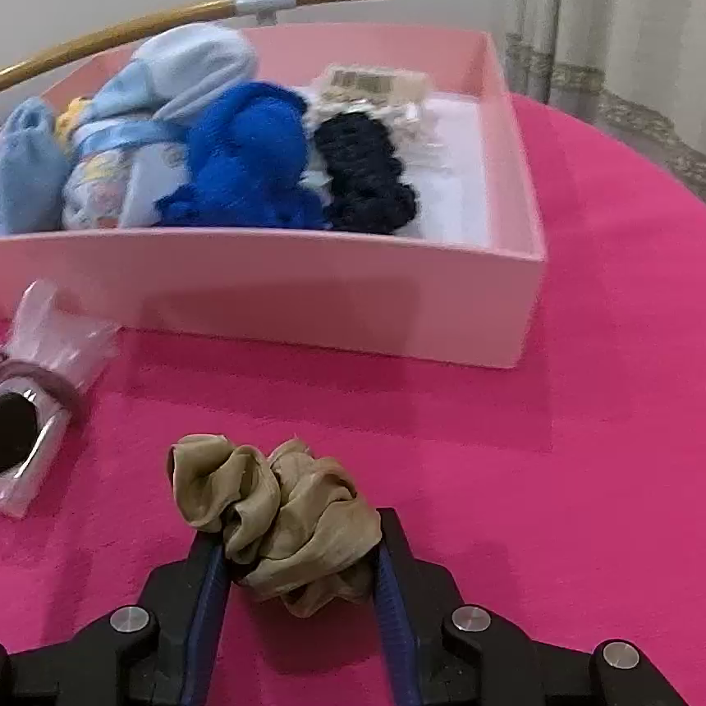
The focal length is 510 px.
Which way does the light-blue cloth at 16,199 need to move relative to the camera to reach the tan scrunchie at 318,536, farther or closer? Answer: Closer.
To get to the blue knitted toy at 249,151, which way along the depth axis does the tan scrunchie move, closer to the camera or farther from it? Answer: Farther.
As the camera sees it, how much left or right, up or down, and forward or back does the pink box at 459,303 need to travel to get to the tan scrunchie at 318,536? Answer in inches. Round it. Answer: 2 in left, 2 in down, 2 in back.
